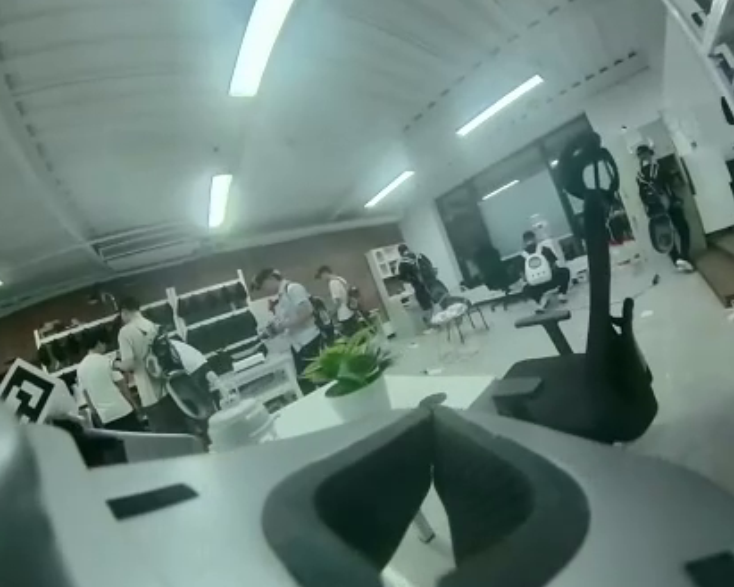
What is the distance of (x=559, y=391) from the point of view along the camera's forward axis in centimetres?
67.0

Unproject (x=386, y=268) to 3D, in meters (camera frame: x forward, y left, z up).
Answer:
(5.186, -0.367, 0.481)

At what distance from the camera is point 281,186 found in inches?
142.92

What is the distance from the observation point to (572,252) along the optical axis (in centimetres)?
325.2

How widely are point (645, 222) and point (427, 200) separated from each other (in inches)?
142.66

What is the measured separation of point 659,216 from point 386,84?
126.60 inches

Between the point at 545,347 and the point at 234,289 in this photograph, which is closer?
the point at 545,347

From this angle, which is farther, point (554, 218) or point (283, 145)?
point (554, 218)

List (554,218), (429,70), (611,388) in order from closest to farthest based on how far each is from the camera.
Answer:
(611,388), (429,70), (554,218)

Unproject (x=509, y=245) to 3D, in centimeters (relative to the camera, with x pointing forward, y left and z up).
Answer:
(397.1, -233.5, 79.9)

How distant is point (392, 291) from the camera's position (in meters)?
5.140

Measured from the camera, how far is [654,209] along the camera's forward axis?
176.4 centimetres

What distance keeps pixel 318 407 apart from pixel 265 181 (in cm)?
336.7

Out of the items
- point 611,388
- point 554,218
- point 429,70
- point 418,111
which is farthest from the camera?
point 554,218

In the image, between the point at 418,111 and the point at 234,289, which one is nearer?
the point at 418,111

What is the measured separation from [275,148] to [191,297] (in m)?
2.145

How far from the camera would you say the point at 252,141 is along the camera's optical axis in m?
2.504

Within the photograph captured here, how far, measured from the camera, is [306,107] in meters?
2.257

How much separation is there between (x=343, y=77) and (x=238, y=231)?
300.5 cm

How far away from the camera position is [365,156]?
11.520ft

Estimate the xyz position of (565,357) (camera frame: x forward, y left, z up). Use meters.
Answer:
(0.828, -0.734, -0.259)

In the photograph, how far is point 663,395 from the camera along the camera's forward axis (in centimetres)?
76.6

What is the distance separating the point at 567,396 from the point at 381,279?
15.008 feet
